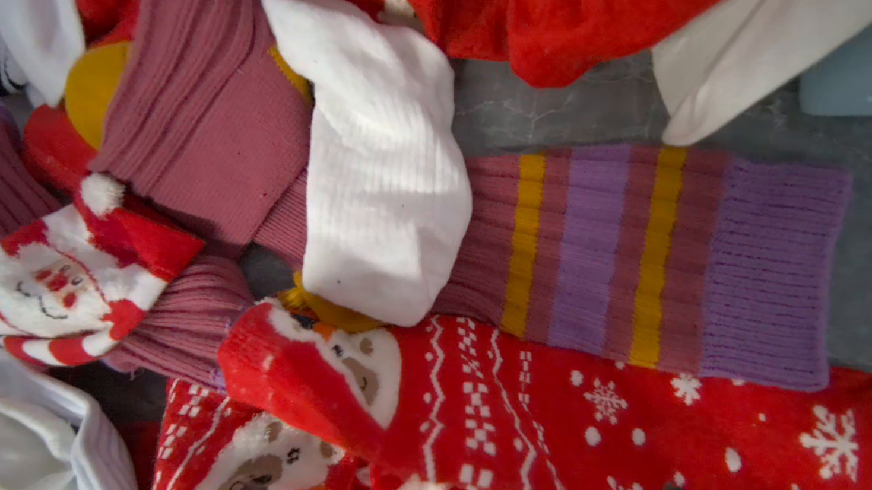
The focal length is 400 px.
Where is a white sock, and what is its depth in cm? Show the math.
Location: (390, 194)
Edge pixels: (352, 5), (399, 324)
Span in the image = sqrt((399 - 352)**2 + (324 - 5)**2) = 322 px
Physical span ~ 11.2 cm
Depth = focal length * physical span / span in the image = 400 * 11.2 / 322 = 13.9 cm
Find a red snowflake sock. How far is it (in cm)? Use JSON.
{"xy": [564, 432], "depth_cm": 14.7}
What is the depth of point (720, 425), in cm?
14.9
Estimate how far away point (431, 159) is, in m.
0.154
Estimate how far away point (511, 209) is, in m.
0.167
